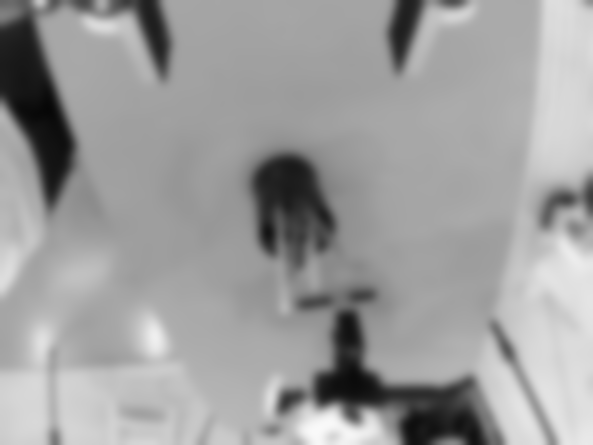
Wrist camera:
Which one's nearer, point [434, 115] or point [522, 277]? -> point [434, 115]
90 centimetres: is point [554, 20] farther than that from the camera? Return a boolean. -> False
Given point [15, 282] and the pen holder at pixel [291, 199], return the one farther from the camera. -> point [15, 282]
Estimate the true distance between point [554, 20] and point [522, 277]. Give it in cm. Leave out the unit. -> 61.4
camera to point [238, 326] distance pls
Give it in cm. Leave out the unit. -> 67.0
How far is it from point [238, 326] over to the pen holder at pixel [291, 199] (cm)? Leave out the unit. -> 31.7
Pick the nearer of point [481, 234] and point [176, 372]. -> point [481, 234]
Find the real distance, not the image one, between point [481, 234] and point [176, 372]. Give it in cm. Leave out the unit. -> 205.9
